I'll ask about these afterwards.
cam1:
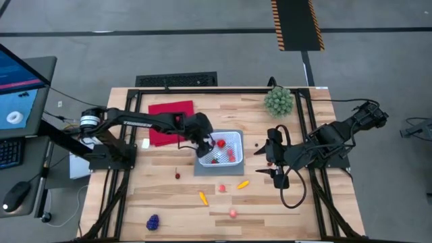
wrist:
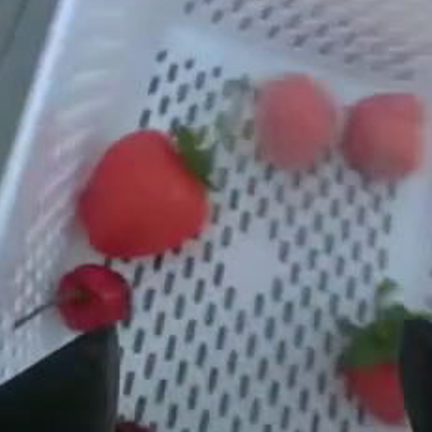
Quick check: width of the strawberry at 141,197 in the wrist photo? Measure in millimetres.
38 millimetres.

